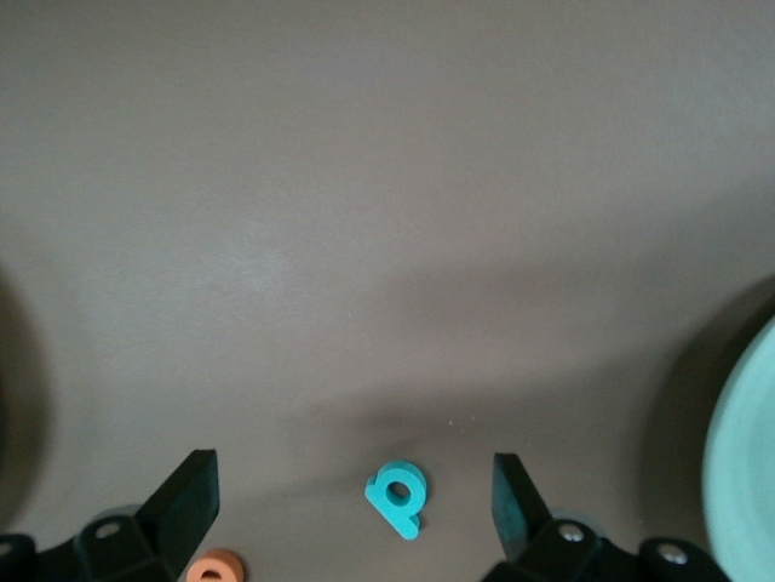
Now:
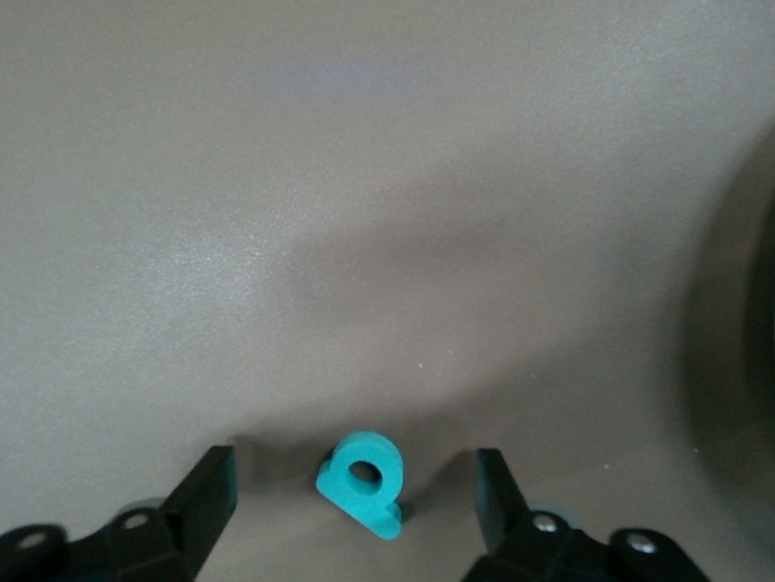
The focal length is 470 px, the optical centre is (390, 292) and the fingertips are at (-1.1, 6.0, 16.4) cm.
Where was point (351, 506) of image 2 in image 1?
[386, 511]
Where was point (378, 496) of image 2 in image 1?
[406, 508]
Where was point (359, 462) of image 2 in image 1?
[396, 482]
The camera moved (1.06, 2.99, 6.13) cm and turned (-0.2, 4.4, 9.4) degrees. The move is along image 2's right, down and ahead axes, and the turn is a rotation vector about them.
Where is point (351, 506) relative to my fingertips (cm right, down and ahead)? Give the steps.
In image 1: (386, 511)
Lens distortion: small
With the camera's turn undone = (386, 511) rotated by (0.2, -4.4, -9.4) degrees = (386, 510)
Shift in x = 386 − 351 = 35 px
Pixels from centre = 386 − 390 = -4 px
Depth = (focal length × move right − pixels from centre × move ahead) / shift = (470 × 1.06 − (-4) × 6.13) / 35 = (498.2 − (-24.52)) / 35 = 522.72 / 35 = 14.9 cm
Right of the camera = (x − centre x) × depth / focal length = (351 − 390) × 14.9 / 470 = -1.2 cm
Down from the camera = (y − centre y) × depth / focal length = (506 − 292) × 14.9 / 470 = 6.8 cm
Offset = (right, down, depth) − fingertips = (-1.2, 6.8, 14.9) − (-1.1, 6.0, 16.4) = (-0.1, 0.8, -1.5) cm
Would closing now pinch that exact spot? yes
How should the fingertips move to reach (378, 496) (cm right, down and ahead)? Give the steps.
In image 1: (406, 508)
Lens distortion: small
With the camera's turn undone = (406, 508) rotated by (0.2, -4.4, -9.4) degrees = (405, 503)
Shift in x = 405 − 378 = 27 px
Pixels from centre = 405 − 390 = 15 px
Depth = (focal length × move right − pixels from centre × move ahead) / shift = (470 × 1.06 − 15 × 6.13) / 27 = (498.2 − 91.95) / 27 = 406.25 / 27 = 15.0 cm
Right of the camera = (x − centre x) × depth / focal length = (378 − 390) × 15.0 / 470 = -0.4 cm
Down from the camera = (y − centre y) × depth / focal length = (496 − 292) × 15.0 / 470 = 6.5 cm
Offset = (right, down, depth) − fingertips = (-0.4, 6.5, 15.0) − (-1.1, 6.0, 16.4) = (0.7, 0.5, -1.4) cm
Would closing now pinch that exact spot? yes
